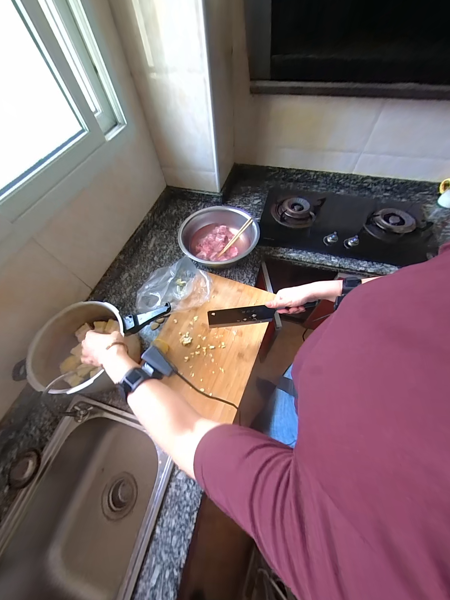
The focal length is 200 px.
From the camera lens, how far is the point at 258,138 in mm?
857

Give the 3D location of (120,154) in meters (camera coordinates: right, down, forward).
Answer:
(-0.361, -0.502, 0.684)

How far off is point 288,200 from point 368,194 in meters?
0.417

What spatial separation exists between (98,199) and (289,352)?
1254mm

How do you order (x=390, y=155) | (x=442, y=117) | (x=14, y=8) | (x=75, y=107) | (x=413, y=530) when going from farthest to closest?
(x=390, y=155), (x=442, y=117), (x=75, y=107), (x=14, y=8), (x=413, y=530)

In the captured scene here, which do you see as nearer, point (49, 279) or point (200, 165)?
point (49, 279)

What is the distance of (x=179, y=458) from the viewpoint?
0.259m

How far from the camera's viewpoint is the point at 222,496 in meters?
0.197

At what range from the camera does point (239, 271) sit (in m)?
0.802

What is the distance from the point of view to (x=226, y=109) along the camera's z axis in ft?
2.445

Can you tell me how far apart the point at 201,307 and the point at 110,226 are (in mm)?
460

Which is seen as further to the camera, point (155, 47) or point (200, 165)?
point (200, 165)

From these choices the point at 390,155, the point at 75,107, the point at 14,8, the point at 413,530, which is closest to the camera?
the point at 413,530

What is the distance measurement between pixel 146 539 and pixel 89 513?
0.294 meters

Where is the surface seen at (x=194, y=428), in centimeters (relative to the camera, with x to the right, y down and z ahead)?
(-4.5, 18.6, 28.8)

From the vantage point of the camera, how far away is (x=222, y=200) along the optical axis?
967mm

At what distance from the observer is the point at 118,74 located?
23.29 inches

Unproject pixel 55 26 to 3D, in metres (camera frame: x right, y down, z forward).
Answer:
(-0.417, -0.671, 0.486)

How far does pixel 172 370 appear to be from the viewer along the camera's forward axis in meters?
0.367

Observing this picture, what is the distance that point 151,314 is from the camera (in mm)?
557

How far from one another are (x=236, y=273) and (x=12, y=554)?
973mm

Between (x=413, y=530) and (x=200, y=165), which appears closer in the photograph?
(x=413, y=530)

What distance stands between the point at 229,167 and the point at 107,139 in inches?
23.78
